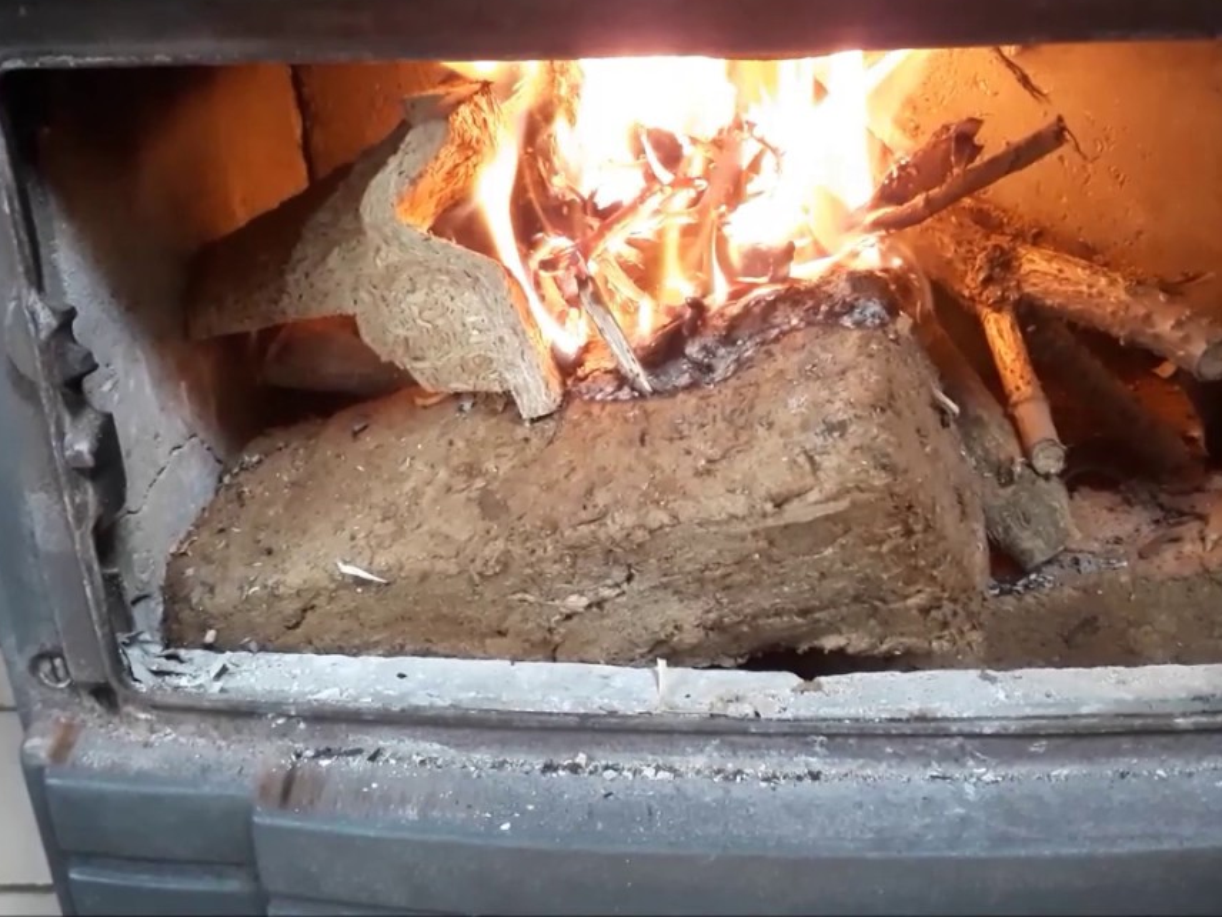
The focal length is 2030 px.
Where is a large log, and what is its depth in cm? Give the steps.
Position in the image: (611, 522)
Edge pixels: (173, 559), (977, 500)
Apparent size = sqrt((977 - 173)**2 + (559 - 500)**2) = 806 px
True size ~ 25.0 cm
Depth = focal length * true size / apparent size = 2030 * 25.0 / 806 = 63.0 cm
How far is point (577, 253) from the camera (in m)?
0.661
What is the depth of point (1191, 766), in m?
0.586
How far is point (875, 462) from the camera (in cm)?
60.0
